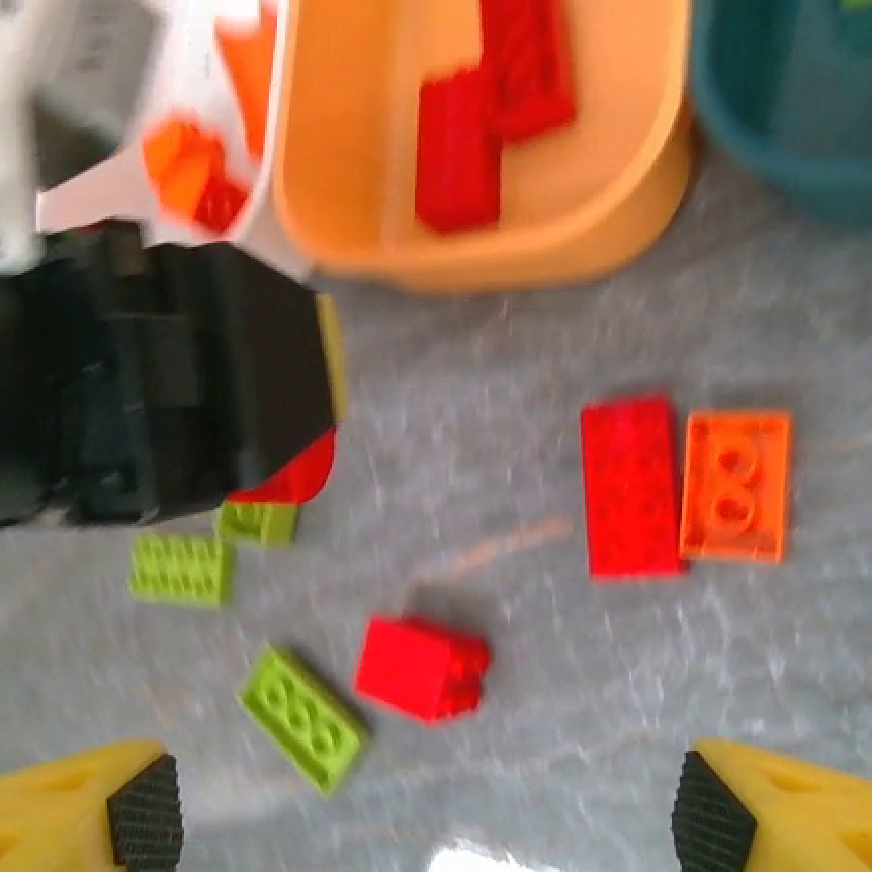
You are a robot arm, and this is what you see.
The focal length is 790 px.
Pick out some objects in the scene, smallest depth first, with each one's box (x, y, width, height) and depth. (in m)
orange toy brick: [680, 411, 113, 153], 0.261 m
orange bin: [273, 0, 421, 291], 0.318 m
green toy brick: [241, 647, 125, 148], 0.354 m
orange toy brick: [214, 2, 63, 156], 0.385 m
orange toy brick: [142, 115, 105, 118], 0.401 m
green toy brick: [129, 536, 106, 71], 0.402 m

